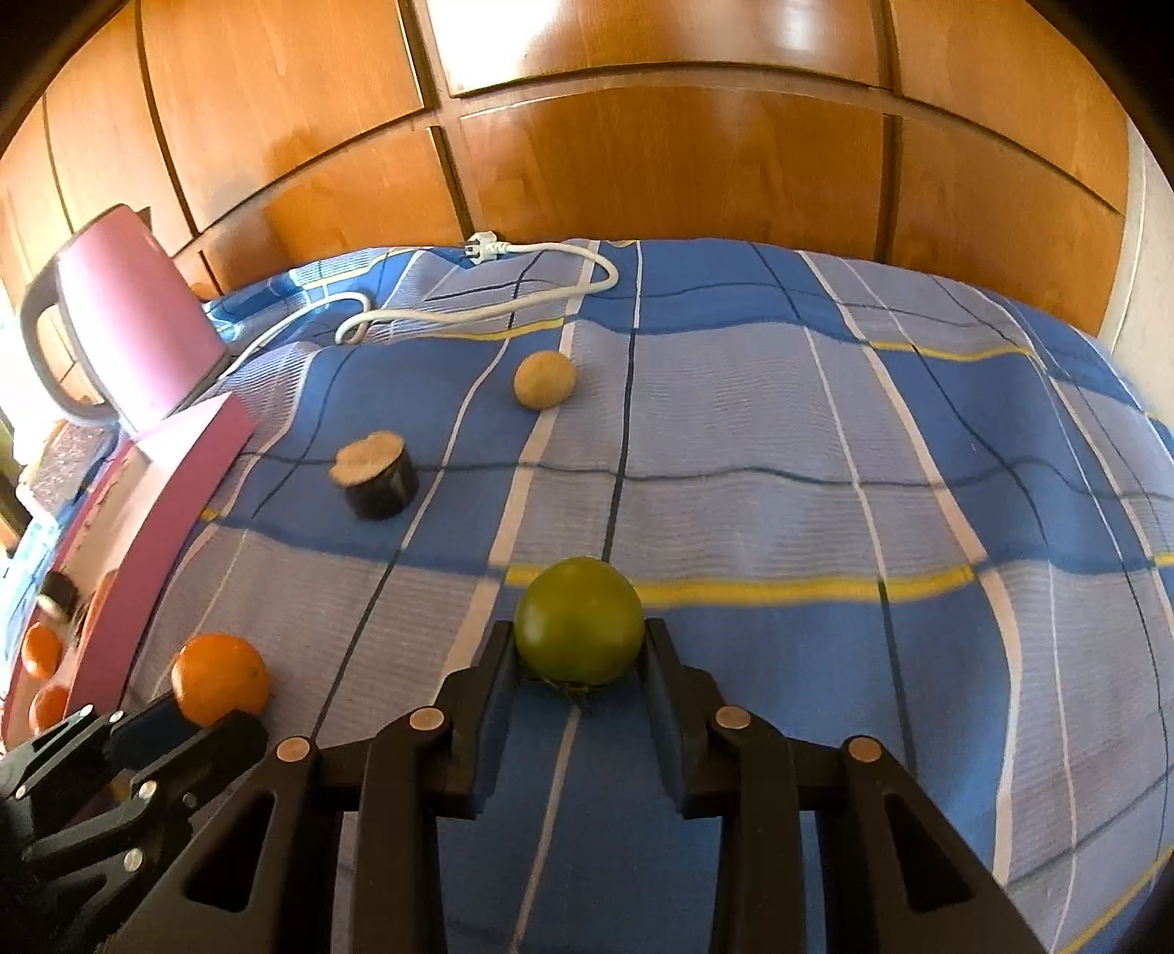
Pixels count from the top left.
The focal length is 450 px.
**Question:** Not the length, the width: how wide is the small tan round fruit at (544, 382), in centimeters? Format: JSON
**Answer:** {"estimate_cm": 2.9}

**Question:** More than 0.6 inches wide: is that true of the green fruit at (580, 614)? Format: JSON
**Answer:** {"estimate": true}

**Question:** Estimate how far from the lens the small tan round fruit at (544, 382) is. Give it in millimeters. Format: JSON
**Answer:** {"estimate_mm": 193}

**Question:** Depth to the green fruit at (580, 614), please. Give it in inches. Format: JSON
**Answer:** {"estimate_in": 4.0}

